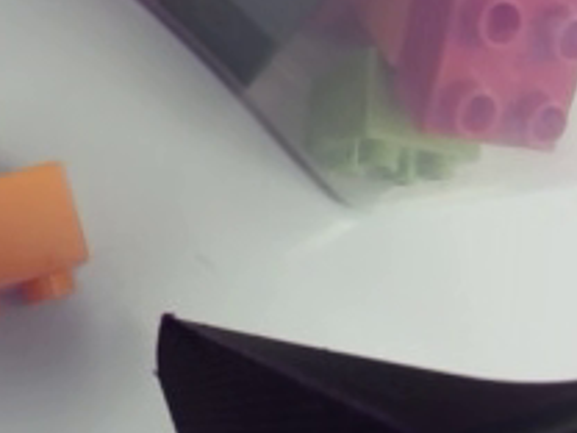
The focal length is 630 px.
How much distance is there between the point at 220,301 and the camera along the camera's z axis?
0.146m

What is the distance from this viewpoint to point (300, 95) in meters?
0.136

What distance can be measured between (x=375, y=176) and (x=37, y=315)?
8.1cm

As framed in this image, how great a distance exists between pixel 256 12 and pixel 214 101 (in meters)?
0.036

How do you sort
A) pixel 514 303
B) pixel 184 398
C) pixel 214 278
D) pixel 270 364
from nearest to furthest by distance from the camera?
pixel 270 364
pixel 184 398
pixel 214 278
pixel 514 303

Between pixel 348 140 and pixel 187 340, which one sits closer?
pixel 187 340

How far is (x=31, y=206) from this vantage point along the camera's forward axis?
0.340 feet

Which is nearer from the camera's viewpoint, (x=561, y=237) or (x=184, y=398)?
(x=184, y=398)

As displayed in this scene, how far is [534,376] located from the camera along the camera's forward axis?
0.594 ft

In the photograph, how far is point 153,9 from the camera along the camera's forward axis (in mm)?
149

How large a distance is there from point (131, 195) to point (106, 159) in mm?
10

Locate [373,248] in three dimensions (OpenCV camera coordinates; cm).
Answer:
(2.2, 0.8, 16.4)

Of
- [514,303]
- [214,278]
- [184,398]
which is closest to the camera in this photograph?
[184,398]

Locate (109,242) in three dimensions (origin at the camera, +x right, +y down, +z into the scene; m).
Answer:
(-0.040, 0.006, 0.137)

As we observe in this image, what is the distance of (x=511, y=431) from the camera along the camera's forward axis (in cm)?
5.4

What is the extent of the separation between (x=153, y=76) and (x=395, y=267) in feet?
0.259

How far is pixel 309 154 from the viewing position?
15.2 cm

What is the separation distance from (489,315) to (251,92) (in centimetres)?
9.4

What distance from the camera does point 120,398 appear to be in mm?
133

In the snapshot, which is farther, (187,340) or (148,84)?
(148,84)

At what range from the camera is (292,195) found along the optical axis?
0.516 ft

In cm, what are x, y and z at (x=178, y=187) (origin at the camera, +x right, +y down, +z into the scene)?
(-2.6, -0.7, 14.6)

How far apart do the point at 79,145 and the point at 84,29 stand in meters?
0.030
